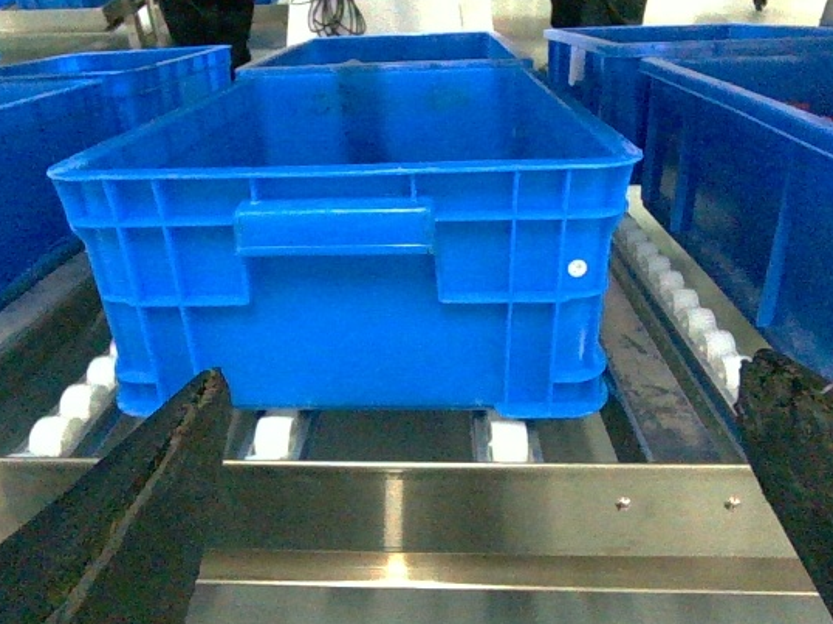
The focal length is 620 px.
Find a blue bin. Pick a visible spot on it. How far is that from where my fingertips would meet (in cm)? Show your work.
Where the fingertips would meet: at (453, 412), depth ≈ 10.1 cm
Blue bin: at (366, 236), depth ≈ 31.4 cm
Forward = object depth − fingertip depth = 31.4 − 10.1 = 21.3 cm
Right of the fingertips ≈ -2.5 cm
Down from the fingertips ≈ -4.2 cm
Straight-line distance = √(forward² + right² + down²) = √(21.3² + (-2.5)² + (-4.2)²) = 21.9 cm
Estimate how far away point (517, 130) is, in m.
0.683
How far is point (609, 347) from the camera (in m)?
0.419
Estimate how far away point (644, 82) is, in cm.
71.6
